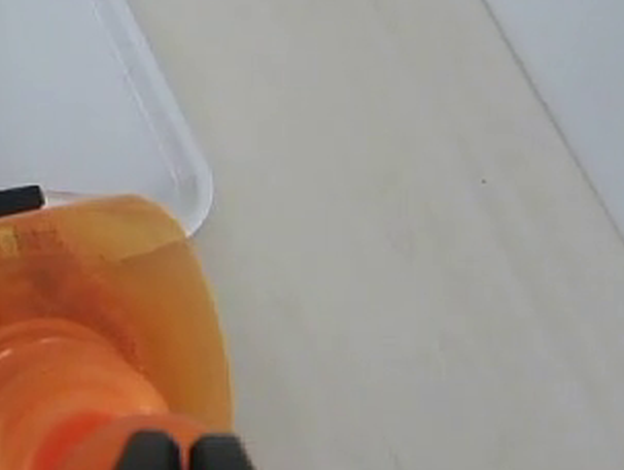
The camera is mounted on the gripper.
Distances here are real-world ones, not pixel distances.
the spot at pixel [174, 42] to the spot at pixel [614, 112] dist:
204 mm
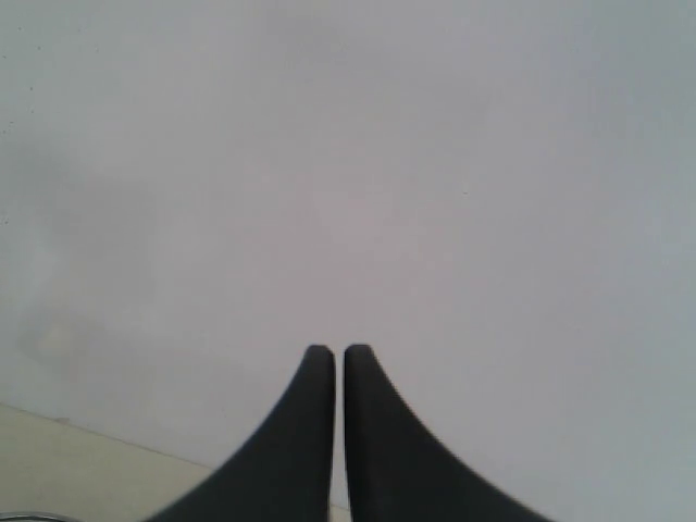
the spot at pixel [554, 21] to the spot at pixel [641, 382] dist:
490 mm
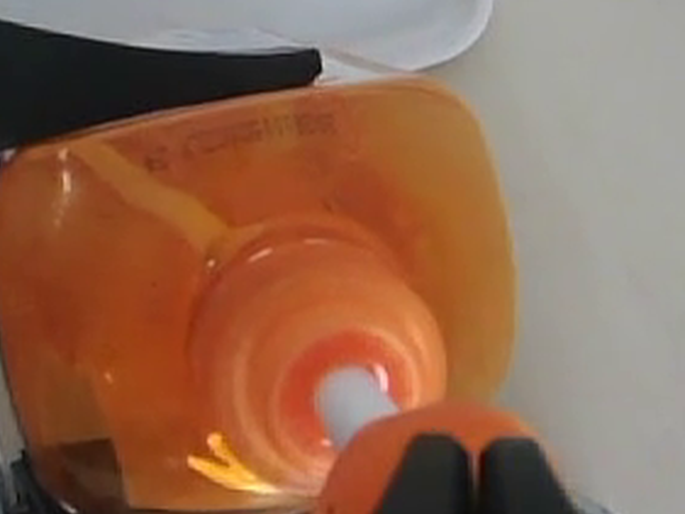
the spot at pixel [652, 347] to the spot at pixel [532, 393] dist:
45 mm
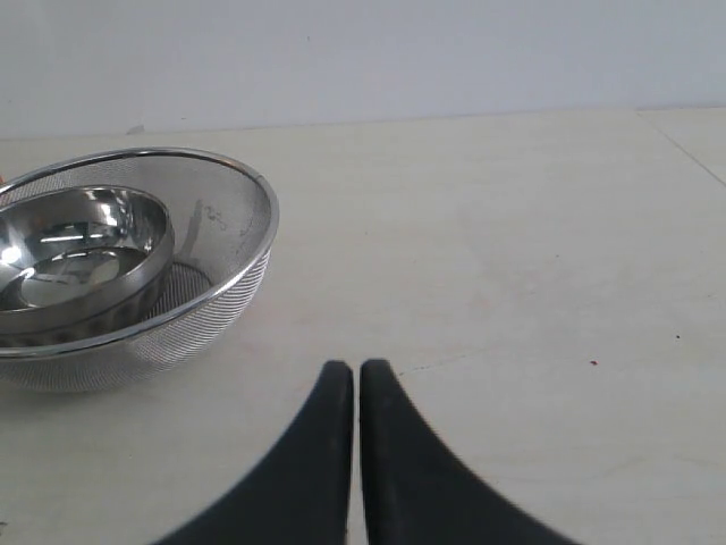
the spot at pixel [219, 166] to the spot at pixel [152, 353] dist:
186 mm
